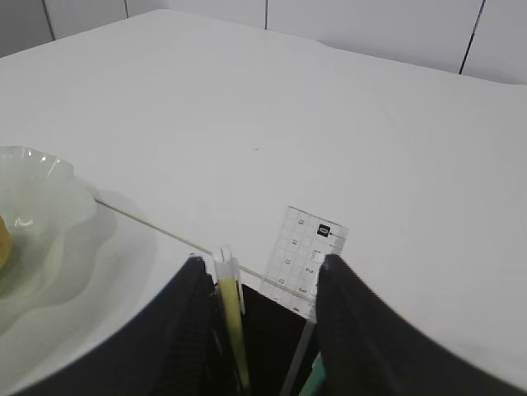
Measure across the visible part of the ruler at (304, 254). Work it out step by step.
Real size ~ 4.6 cm
Endpoints: (285, 306), (319, 217)
Size in pixels = sqrt((319 - 285)**2 + (306 - 217)**2) = 95 px
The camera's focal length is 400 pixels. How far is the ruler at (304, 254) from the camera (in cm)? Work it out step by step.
Depth = focal length * real size / size in pixels = 400 * 4.6 / 95 = 19.4 cm
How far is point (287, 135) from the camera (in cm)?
52.7
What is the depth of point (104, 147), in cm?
48.7
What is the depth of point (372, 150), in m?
0.504
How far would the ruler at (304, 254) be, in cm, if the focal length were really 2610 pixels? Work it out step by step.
Depth = focal length * real size / size in pixels = 2610 * 4.6 / 95 = 126.4 cm
